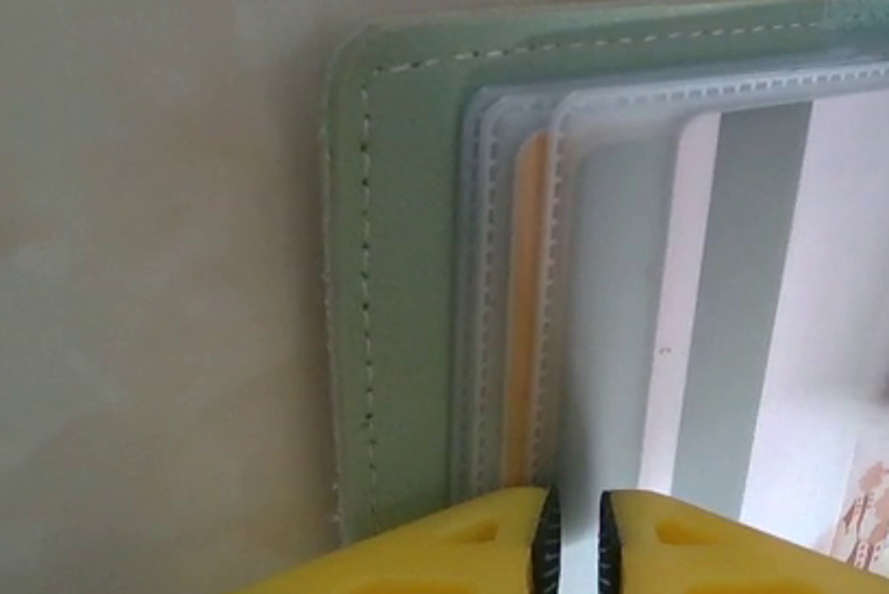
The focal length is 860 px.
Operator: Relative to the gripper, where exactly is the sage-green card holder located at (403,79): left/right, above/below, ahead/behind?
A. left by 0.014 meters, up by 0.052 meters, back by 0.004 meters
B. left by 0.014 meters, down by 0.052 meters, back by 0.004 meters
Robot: A.
